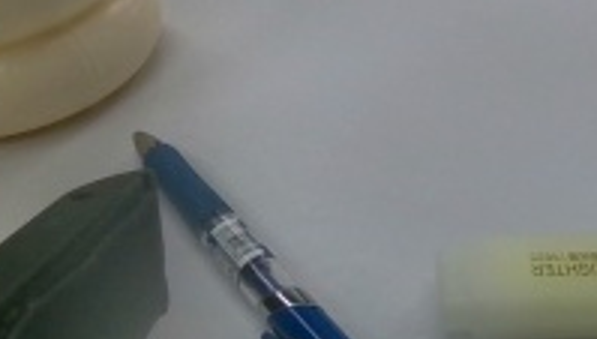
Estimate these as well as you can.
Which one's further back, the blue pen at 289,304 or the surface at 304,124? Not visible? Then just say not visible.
The surface at 304,124

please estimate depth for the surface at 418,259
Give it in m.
About 0.164 m

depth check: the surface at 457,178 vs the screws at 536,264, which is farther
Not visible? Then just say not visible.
not visible

